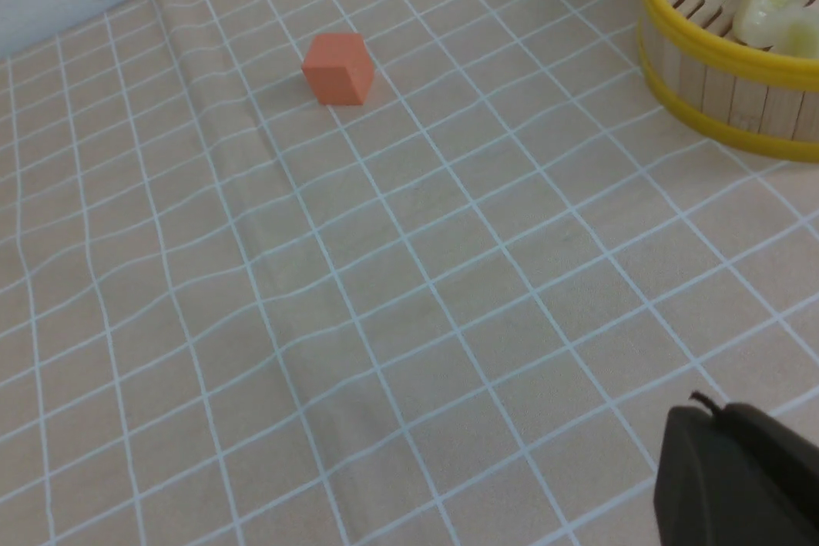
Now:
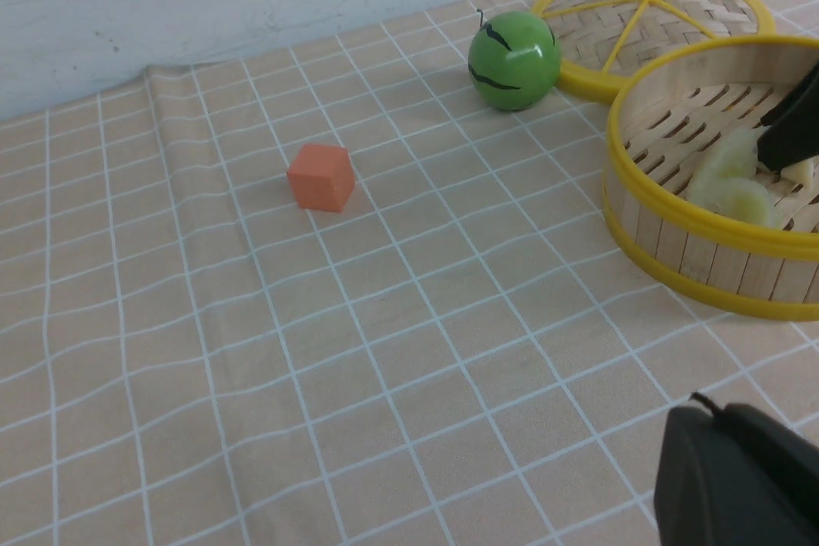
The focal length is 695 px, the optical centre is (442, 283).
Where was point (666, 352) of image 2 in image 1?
[717, 210]
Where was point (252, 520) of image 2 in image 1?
[311, 415]
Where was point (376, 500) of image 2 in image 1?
[429, 386]
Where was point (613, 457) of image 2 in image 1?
[667, 323]
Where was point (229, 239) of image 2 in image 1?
[254, 145]
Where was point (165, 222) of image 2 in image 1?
[188, 136]
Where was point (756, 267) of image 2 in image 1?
[812, 106]
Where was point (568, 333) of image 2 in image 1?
[612, 202]
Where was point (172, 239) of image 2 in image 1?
[198, 152]
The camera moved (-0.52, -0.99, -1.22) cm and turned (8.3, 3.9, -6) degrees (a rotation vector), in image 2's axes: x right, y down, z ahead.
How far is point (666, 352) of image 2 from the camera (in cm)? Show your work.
Match in image 1: (717, 210)
Lens distortion: small
Corrected for the turn = (717, 210) rotated by (-8.3, -3.9, 6) degrees = (664, 337)
Disparity in y = 337 - 352 = -15 px
Pixels from centre = 337 - 283 = 54 px
Depth = (focal length * move down - pixels from centre * move ahead) / disparity = (695 * (-0.99) - 54 * (-1.22)) / (-15) = (-688.05 - (-65.88)) / (-15) = -622.17 / (-15) = 41.5 cm
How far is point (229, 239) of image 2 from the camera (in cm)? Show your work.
Match in image 1: (254, 145)
Lens distortion: small
Corrected for the turn = (254, 145) rotated by (-8.3, -3.9, 6) degrees = (217, 224)
Disparity in y = 224 - 239 = -15 px
Pixels from centre = 224 - 283 = -59 px
Depth = (focal length * move down - pixels from centre * move ahead) / disparity = (695 * (-0.99) - (-59) * (-1.22)) / (-15) = (-688.05 - 71.98) / (-15) = -760.03 / (-15) = 50.7 cm
